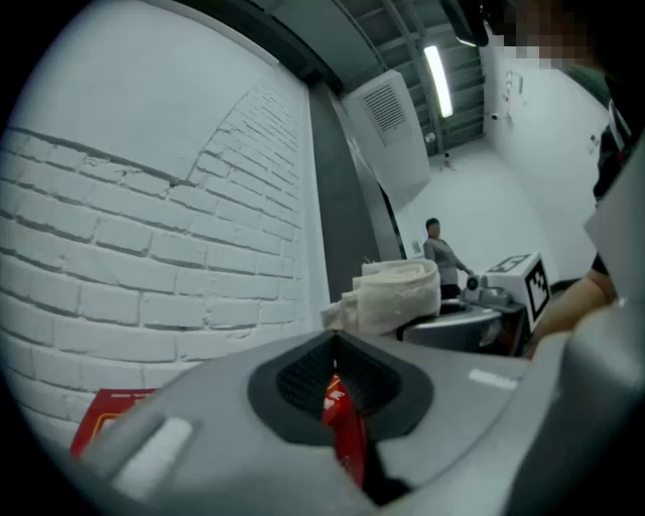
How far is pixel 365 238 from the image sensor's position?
456 millimetres

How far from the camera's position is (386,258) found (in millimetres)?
466

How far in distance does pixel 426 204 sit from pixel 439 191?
343mm

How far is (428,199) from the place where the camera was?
237.8 centimetres

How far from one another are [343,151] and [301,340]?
0.726 m

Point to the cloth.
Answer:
[394, 293]

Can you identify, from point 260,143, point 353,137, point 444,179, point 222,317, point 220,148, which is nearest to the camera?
point 222,317

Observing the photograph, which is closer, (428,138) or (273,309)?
(273,309)

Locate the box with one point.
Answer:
(345, 428)

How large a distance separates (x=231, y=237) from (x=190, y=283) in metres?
0.140

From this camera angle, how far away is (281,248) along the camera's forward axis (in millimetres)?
443

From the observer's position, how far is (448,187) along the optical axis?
84.93 inches

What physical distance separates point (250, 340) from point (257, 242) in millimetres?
242

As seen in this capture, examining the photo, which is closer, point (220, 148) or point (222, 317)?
point (222, 317)

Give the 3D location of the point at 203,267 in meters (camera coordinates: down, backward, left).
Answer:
(0.024, -0.261, 0.255)

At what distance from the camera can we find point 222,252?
0.302 m

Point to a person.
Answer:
(434,246)

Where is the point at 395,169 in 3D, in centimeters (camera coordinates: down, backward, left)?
(-141.8, -217.3, -111.8)

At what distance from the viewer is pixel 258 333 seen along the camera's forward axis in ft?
1.027

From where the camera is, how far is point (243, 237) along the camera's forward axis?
354 mm
